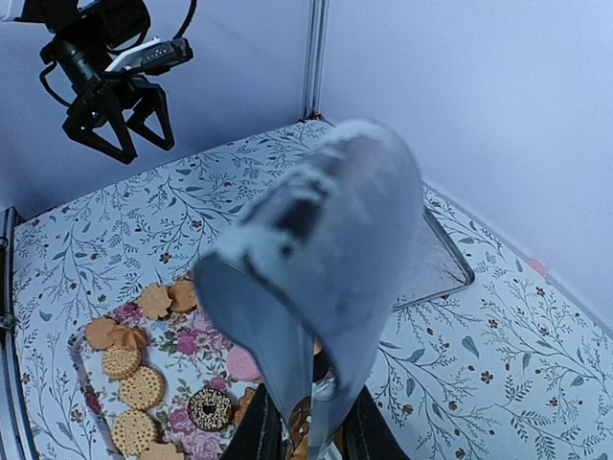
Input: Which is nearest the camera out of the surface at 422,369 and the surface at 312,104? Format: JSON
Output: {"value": "surface at 422,369"}
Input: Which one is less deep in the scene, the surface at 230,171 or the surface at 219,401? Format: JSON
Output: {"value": "surface at 219,401"}
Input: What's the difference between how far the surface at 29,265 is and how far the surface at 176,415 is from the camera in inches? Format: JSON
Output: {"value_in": 4.2}
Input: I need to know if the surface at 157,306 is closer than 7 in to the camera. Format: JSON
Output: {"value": false}
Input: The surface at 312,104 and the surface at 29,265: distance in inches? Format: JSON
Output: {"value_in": 28.0}
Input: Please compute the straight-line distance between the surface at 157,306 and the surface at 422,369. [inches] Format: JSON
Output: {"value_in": 12.1}
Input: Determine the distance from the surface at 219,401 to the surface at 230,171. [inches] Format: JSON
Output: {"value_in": 16.0}
